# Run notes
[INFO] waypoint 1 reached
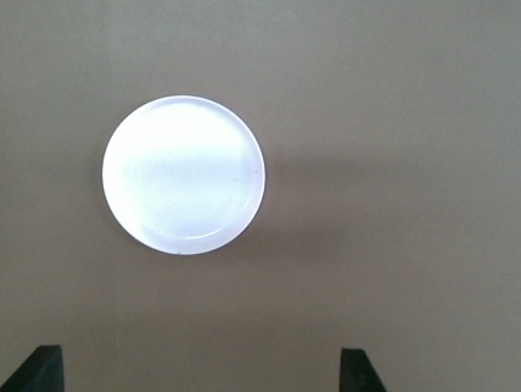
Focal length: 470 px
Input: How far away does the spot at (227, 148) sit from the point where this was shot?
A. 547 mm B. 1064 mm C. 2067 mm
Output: A
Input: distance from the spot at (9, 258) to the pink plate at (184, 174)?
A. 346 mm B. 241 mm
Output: B
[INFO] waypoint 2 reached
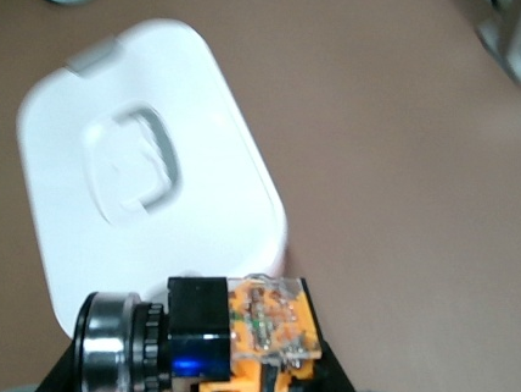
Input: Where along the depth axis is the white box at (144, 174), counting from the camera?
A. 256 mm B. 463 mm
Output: B
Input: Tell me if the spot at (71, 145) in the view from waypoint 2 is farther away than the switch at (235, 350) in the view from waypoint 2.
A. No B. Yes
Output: B
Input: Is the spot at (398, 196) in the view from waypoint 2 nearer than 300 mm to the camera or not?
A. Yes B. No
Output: B
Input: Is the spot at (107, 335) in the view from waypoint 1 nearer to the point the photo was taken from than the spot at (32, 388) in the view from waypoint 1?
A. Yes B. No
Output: B
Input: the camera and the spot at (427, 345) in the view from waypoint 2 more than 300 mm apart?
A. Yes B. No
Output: A
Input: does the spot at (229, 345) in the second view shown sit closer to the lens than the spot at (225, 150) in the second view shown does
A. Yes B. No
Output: A
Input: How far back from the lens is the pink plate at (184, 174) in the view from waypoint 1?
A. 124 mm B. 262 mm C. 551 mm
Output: C
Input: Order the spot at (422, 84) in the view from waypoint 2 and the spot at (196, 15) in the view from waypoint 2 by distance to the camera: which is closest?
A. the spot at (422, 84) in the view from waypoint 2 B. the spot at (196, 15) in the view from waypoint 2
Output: A
